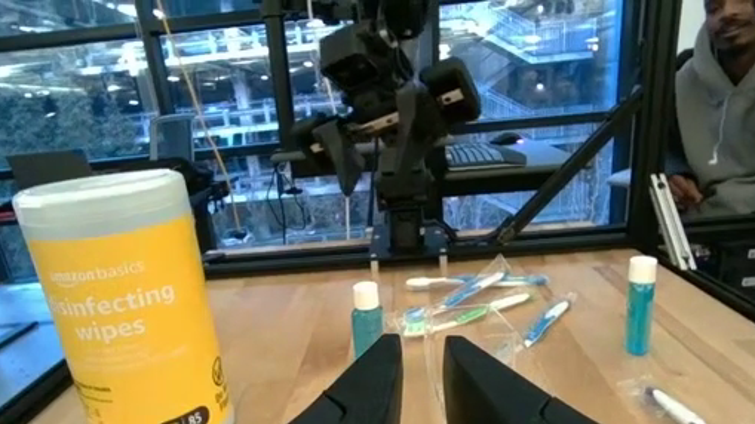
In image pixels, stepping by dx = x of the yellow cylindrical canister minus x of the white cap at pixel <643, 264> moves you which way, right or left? left
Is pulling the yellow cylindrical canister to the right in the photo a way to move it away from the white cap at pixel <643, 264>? no
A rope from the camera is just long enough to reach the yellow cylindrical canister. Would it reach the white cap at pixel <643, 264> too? no
